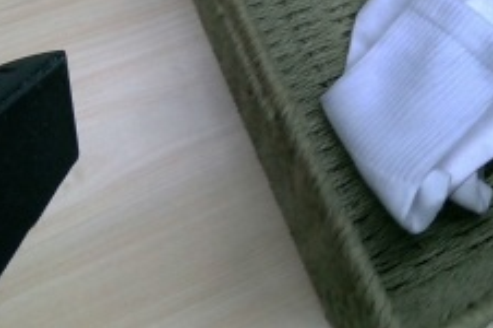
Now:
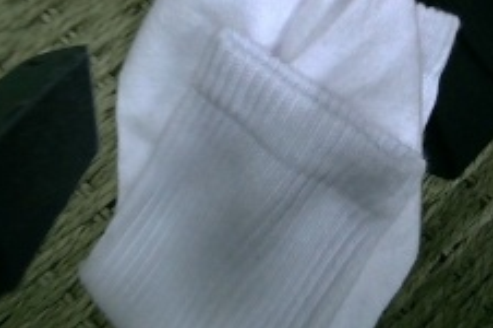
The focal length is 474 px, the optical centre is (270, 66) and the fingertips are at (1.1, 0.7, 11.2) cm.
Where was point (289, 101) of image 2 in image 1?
[463, 12]
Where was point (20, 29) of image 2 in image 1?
out of view
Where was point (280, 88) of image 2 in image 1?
[459, 6]
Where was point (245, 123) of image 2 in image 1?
[436, 22]
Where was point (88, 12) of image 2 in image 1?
out of view
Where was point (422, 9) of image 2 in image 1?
out of view
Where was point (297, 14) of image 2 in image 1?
out of view
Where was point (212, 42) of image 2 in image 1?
out of view
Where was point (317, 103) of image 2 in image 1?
[478, 14]
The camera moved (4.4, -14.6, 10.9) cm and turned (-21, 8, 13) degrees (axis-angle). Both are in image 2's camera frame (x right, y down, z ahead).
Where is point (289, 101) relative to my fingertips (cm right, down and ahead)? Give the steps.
Same point in image 1: (463, 12)
Lens distortion: small
With the camera's turn undone = (463, 12) rotated by (21, -8, -13) degrees = (370, -213)
Parallax in y = -213 − 101 = -314 px
Pixels from centre = -213 − 66 = -279 px
Depth = (focal length × move down − pixels from centre × move ahead) / parallax = (474 × (-14.6) − (-279) × 10.9) / (-314) = (-6920.4 − (-3041.1)) / (-314) = -3879.3 / (-314) = 12.4 cm
Right of the camera = (x − centre x) × depth / focal length = (289 − 270) × 12.4 / 474 = 0.5 cm
Down from the camera = (y − centre y) × depth / focal length = (101 − 66) × 12.4 / 474 = 0.9 cm
Offset = (right, down, depth) − fingertips = (0.5, 0.9, 12.4) − (1.1, 0.7, 11.2) = (-0.6, 0.2, 1.2) cm
Between the fingers? maybe
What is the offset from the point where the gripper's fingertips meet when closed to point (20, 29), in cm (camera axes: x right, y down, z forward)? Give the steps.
Same point in image 1: out of view, so can't triangulate
Depth ≈ 16.0 cm
Right of the camera = (x − centre x) × depth / focal length = (20 − 270) × 16.0 / 474 = -8.4 cm
Down from the camera = (y − centre y) × depth / focal length = (29 − 66) × 16.0 / 474 = -1.2 cm
Offset = (right, down, depth) − fingertips = (-8.4, -1.2, 16.0) − (1.1, 0.7, 11.2) = (-9.5, -1.9, 4.8) cm
Between the fingers? no
